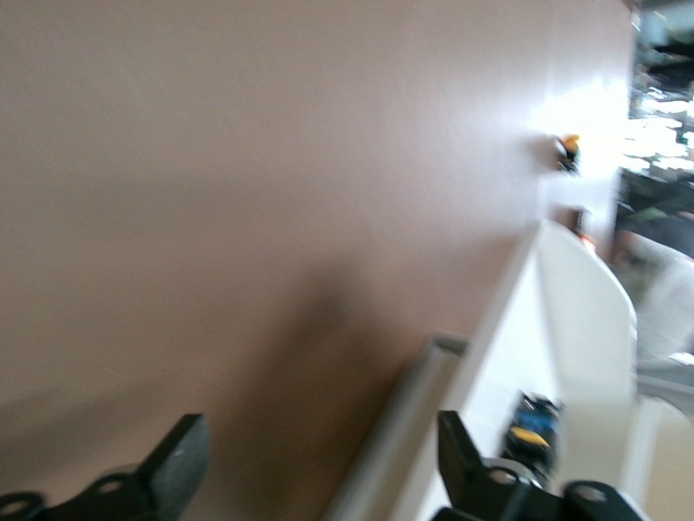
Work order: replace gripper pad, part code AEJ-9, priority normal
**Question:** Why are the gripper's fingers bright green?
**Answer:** They aren't green; they're black.

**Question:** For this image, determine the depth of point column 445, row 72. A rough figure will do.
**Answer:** 434 mm

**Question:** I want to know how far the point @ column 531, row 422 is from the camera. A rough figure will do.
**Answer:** 317 mm

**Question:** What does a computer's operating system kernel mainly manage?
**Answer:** Hardware resources and running programs

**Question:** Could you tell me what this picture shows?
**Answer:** A tilted, blurry view from a robot's wrist shows black gripper fingers over a brownish surface, with a white open container holding a small dark item and a cluttered background at the right.

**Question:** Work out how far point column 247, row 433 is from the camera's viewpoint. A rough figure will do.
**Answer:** 299 mm

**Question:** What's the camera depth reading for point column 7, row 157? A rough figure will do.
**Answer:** 174 mm

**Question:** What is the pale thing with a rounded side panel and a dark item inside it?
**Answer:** It looks like a white open bin or tray.

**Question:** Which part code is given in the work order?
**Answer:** AEJ-9

